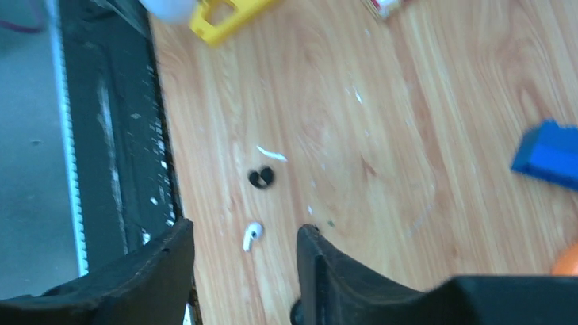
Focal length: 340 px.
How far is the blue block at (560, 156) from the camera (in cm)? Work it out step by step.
Physical span ≈ 4.8 cm
Endpoints: (553, 182), (570, 126)
Span in the image = √((570 − 553)² + (182 − 126)²) = 59 px
Distance = focal length × physical span / span in the image = 340 × 4.8 / 59 = 27.7 cm
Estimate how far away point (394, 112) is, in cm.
34.0
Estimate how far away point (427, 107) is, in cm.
33.4
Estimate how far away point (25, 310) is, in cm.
4.2
